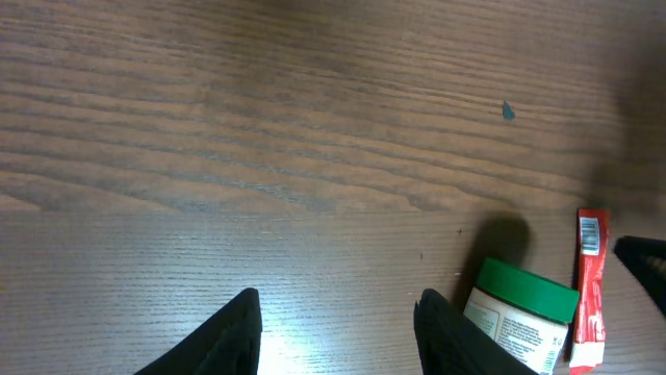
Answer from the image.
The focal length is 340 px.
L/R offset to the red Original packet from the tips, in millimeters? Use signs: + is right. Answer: +237
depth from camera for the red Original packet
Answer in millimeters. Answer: 307
